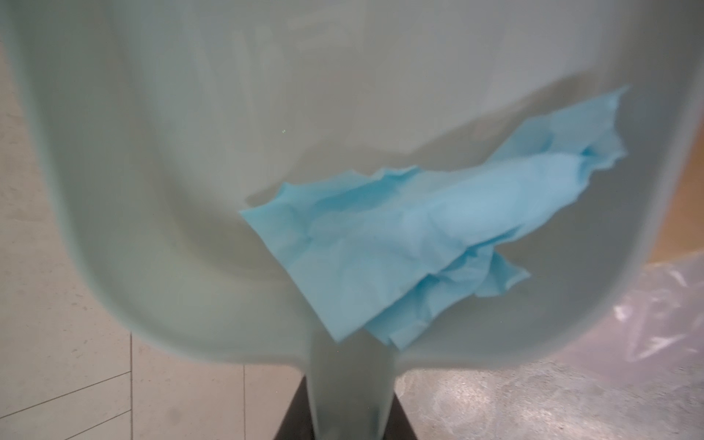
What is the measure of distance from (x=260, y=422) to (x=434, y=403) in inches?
10.58

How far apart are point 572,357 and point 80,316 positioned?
1.677ft

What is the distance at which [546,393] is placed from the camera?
30.2 centimetres

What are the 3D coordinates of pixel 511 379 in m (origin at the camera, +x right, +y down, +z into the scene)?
(0.222, 0.179, 0.319)

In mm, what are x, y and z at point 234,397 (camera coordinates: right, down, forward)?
(-149, 214, 342)

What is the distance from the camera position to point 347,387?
7.6 cm

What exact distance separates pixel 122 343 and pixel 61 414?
60 millimetres

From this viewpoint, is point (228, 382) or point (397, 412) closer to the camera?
point (397, 412)

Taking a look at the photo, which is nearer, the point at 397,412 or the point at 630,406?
the point at 397,412

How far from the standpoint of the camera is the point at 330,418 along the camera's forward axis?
70mm

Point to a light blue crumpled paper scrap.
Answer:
(400, 235)

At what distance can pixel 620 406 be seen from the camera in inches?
10.59

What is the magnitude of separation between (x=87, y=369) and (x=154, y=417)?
87 mm

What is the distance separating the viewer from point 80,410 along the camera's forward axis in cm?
22.1

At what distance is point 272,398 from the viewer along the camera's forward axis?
39.8 cm

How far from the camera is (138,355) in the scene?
0.25 metres

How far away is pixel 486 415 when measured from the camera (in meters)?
0.33

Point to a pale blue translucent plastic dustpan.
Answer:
[191, 171]
